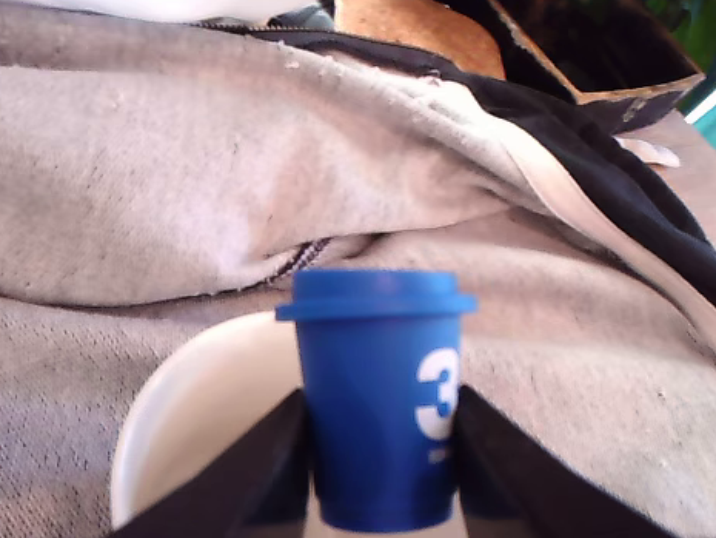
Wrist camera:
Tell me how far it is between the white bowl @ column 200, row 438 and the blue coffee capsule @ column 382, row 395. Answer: 78 mm.
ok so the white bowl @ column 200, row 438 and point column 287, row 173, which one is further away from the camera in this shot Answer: Point column 287, row 173.
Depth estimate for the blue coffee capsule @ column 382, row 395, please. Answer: 108 mm.
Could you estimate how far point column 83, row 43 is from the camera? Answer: 249 mm.
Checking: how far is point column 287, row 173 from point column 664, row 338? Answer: 181 mm.
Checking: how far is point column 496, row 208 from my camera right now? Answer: 316 mm.
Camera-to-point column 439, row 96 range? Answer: 304 mm.
